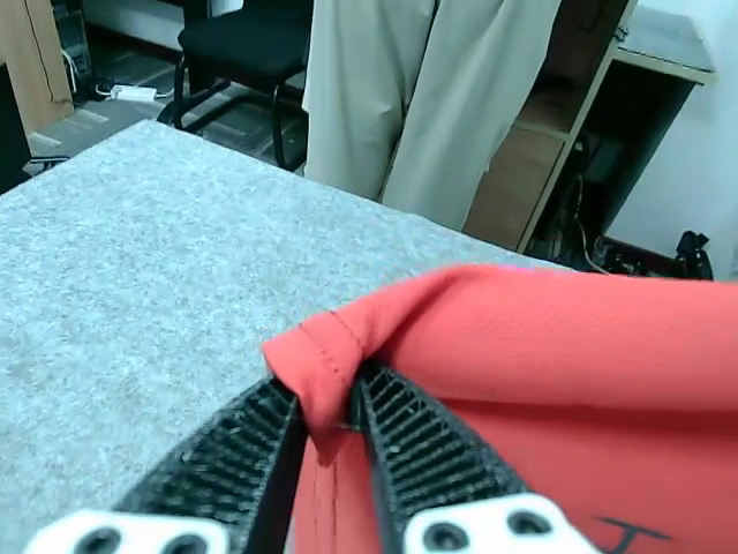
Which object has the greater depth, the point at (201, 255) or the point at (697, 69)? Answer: the point at (697, 69)
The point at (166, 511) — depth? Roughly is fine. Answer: 0.08 m
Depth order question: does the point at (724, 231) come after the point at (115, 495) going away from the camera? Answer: yes
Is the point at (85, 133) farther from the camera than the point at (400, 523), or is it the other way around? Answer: the point at (85, 133)
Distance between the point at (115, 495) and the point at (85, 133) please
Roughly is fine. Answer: 1.80 m
